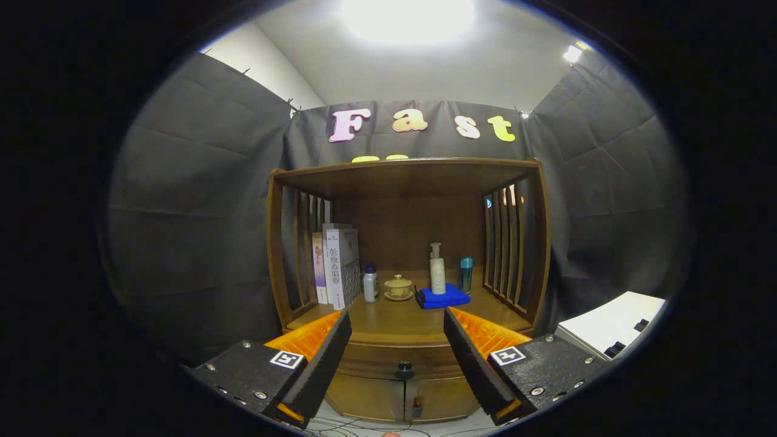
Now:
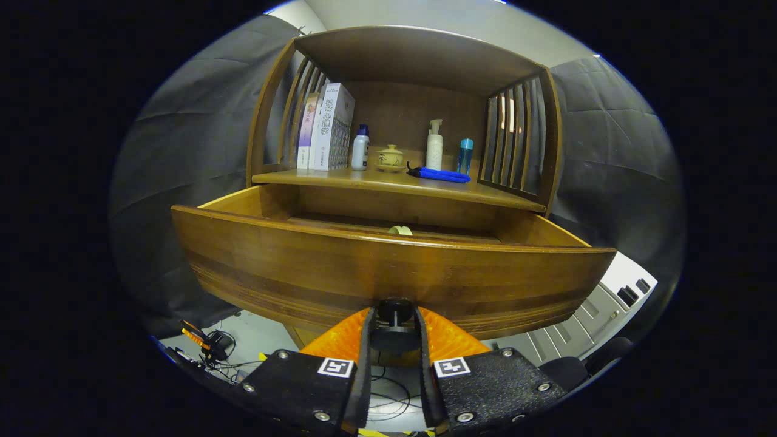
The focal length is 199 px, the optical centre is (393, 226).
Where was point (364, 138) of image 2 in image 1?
[372, 276]
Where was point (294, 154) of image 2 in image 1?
[314, 291]
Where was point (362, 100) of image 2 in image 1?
[363, 223]
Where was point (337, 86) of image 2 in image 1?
[336, 233]
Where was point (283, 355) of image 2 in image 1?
on the gripper
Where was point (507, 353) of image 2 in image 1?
on the gripper
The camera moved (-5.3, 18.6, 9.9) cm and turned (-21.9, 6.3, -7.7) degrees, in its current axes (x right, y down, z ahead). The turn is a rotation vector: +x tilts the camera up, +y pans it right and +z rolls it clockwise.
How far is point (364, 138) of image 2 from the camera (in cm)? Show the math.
In image 1: (372, 276)
Lens distortion: too large to triangulate
Depth by eye ≈ 45.3 cm
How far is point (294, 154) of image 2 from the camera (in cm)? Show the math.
In image 1: (314, 291)
Lens distortion: too large to triangulate
Depth by eye ≈ 41.4 cm
